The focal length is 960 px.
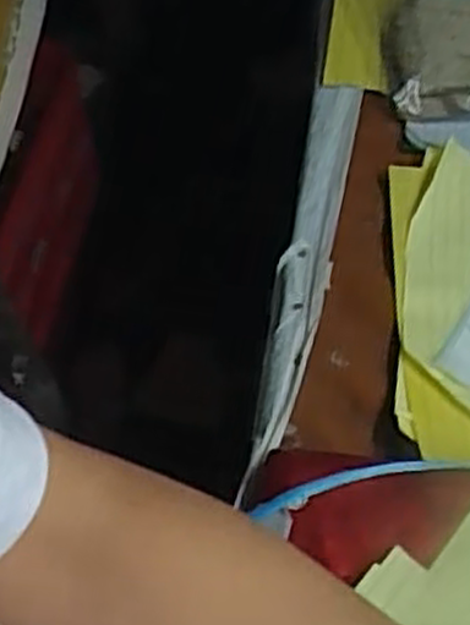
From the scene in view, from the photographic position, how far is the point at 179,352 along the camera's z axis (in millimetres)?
1602

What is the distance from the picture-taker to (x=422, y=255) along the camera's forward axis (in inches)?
21.60

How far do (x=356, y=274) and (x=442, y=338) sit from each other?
0.067 metres

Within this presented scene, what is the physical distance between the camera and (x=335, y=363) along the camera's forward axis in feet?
1.671

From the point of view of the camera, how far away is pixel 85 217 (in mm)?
1525

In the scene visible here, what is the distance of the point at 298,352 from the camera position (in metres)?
0.517

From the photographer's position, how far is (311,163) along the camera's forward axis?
1.976 ft

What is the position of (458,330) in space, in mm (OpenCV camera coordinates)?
(120, 10, 514)

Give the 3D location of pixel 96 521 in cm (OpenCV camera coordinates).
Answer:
(-4.2, 6.3, 28.7)

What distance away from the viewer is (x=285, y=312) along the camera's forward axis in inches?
21.19

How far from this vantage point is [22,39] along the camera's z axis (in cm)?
83.3

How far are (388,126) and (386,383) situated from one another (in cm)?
20.4

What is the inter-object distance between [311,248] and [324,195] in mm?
50

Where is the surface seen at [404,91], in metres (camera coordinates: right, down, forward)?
(0.108, -0.140, 0.624)

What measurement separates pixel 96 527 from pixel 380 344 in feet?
0.853

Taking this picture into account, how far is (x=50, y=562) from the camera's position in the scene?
28.7 cm
